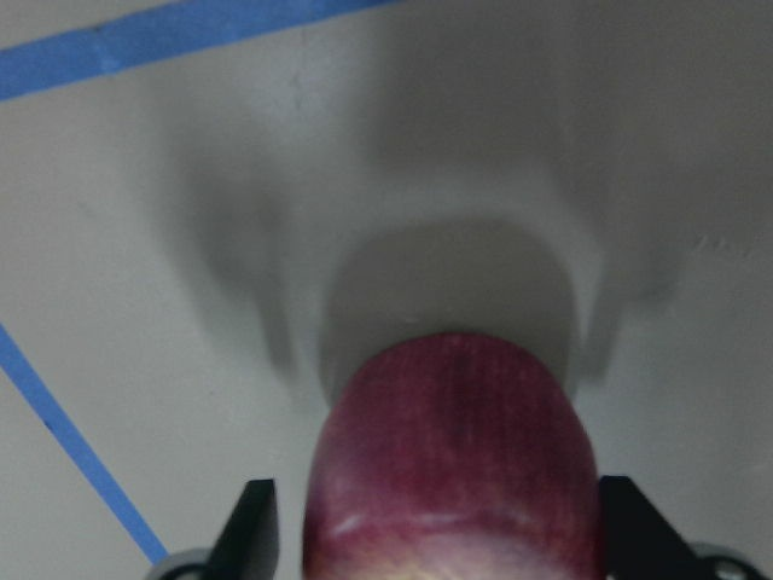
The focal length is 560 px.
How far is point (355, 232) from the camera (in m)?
0.140
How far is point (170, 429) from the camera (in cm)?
18.1
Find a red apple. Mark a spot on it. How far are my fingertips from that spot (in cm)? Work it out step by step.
Where the fingertips would meet: pixel (433, 493), depth ≈ 16.0 cm
Red apple: pixel (454, 465), depth ≈ 11.9 cm
Forward = object depth - fingertip depth = 11.9 - 16.0 = -4.1 cm
Right of the fingertips ≈ 0.1 cm
Down from the fingertips ≈ -2.1 cm
Straight-line distance = √(forward² + right² + down²) = √((-4.1)² + 0.1² + (-2.1)²) = 4.6 cm
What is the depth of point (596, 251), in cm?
14.0
